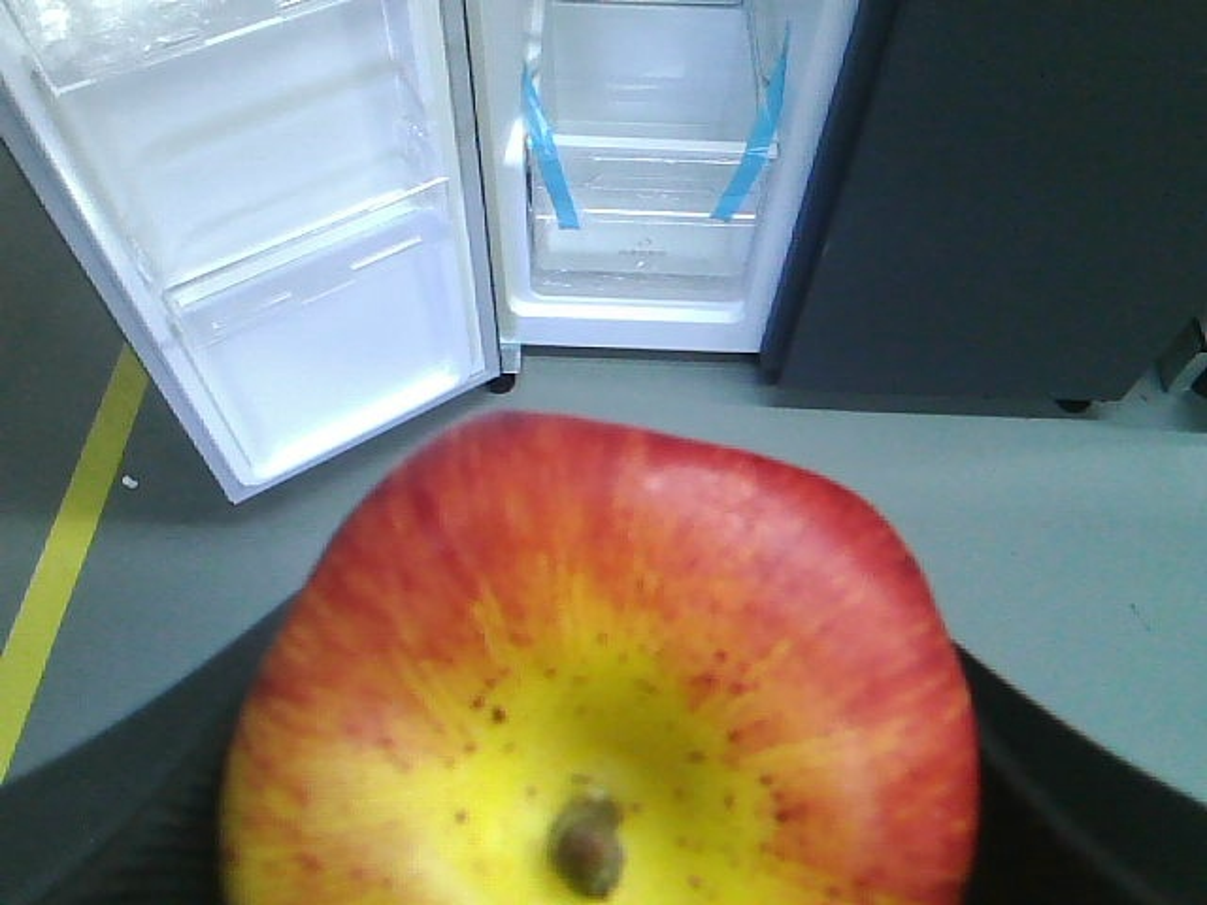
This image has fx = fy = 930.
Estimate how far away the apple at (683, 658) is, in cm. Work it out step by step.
Real size ~ 6.5 cm
Opposite edges: (264, 658), (957, 658)
Size in pixels = 957 - 264 = 693 px
Depth = focal length * real size / size in pixels = 930 * 6.5 / 693 = 8.7 cm
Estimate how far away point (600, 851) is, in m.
0.079
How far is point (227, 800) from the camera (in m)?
0.081
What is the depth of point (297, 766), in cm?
8.0
